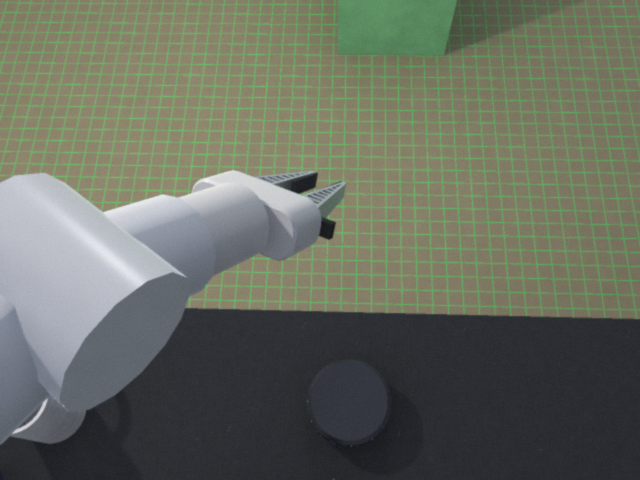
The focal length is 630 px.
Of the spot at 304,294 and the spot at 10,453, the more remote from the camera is the spot at 304,294.
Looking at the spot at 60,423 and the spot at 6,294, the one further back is the spot at 60,423.
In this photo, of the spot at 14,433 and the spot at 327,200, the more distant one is the spot at 14,433.
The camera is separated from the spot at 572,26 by 1.89 meters.
